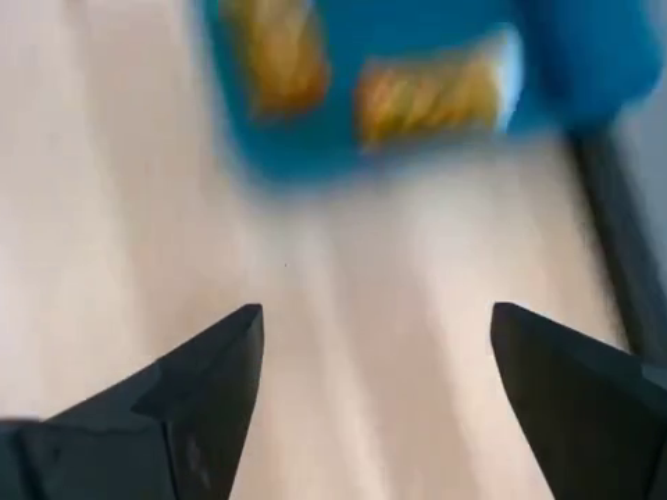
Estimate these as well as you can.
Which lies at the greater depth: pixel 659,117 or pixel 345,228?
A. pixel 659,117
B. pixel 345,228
A

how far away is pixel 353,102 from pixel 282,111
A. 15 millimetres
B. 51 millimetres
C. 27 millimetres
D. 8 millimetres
B

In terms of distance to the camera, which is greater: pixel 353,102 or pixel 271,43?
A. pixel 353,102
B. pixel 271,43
A

